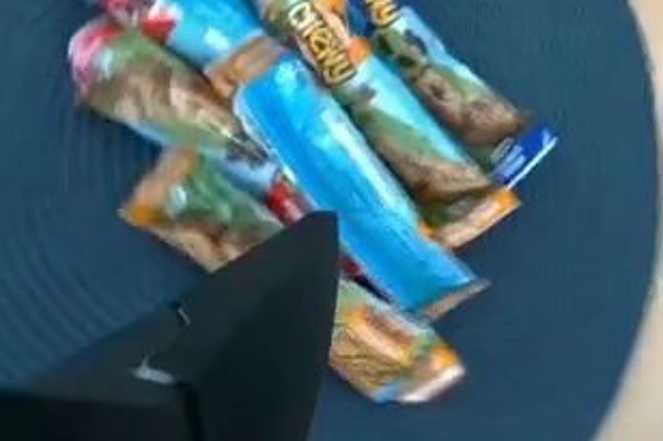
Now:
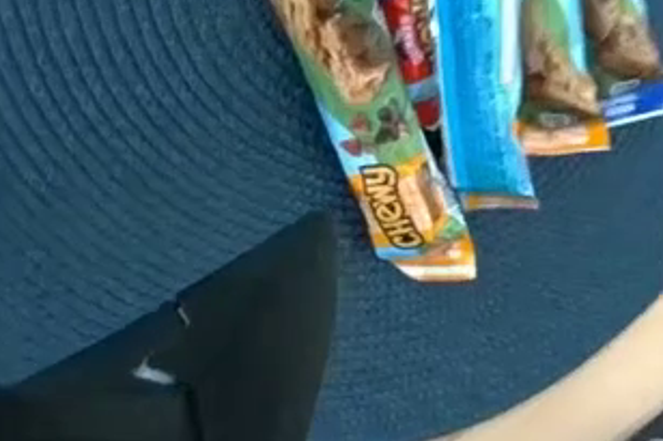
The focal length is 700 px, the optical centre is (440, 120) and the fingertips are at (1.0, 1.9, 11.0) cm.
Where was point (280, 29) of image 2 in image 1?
[195, 265]
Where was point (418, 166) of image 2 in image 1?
[362, 311]
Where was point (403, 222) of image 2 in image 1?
[378, 362]
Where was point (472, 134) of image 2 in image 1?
[390, 260]
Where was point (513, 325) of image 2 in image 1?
[530, 394]
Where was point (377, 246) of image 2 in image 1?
[369, 393]
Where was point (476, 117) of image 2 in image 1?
[383, 245]
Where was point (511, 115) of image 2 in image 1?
[413, 227]
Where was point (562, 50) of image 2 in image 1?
[428, 153]
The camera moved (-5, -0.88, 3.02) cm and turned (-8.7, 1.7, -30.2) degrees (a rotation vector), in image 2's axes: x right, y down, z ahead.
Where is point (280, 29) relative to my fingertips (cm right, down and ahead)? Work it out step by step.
In image 1: (195, 265)
Lens distortion: small
With the camera's turn undone = (195, 265) rotated by (8.7, -1.7, 30.2) degrees = (161, 14)
Disparity in x = 161 − 280 = -119 px
Pixels from centre = 161 − 440 = -279 px
Depth = (focal length × move right − pixels from centre × move ahead) / disparity = (700 × (-5) − (-279) × 3.02) / (-119) = (-3500 − (-842.58)) / (-119) = -2657.42 / (-119) = 22.3 cm
Right of the camera = (x − centre x) × depth / focal length = (280 − 440) × 22.3 / 700 = -5.1 cm
Down from the camera = (y − centre y) × depth / focal length = (29 − 120) × 22.3 / 700 = -2.9 cm
Offset = (right, down, depth) − fingertips = (-5.1, -2.9, 22.3) − (1.0, 1.9, 11.0) = (-6.1, -4.8, 11.3) cm
Between the fingers? no
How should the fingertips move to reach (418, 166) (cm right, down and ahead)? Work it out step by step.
In image 1: (362, 311)
Lens distortion: small
With the camera's turn undone = (362, 311) rotated by (8.7, -1.7, 30.2) degrees = (287, 137)
Disparity in x = 287 − 418 = -131 px
Pixels from centre = 287 − 440 = -153 px
Depth = (focal length × move right − pixels from centre × move ahead) / disparity = (700 × (-5) − (-153) × 3.02) / (-131) = (-3500 − (-462.06)) / (-131) = -3037.94 / (-131) = 23.2 cm
Right of the camera = (x − centre x) × depth / focal length = (418 − 440) × 23.2 / 700 = -0.7 cm
Down from the camera = (y − centre y) × depth / focal length = (166 − 120) × 23.2 / 700 = 1.5 cm
Offset = (right, down, depth) − fingertips = (-0.7, 1.5, 23.2) − (1.0, 1.9, 11.0) = (-1.7, -0.4, 12.2) cm
Between the fingers? no
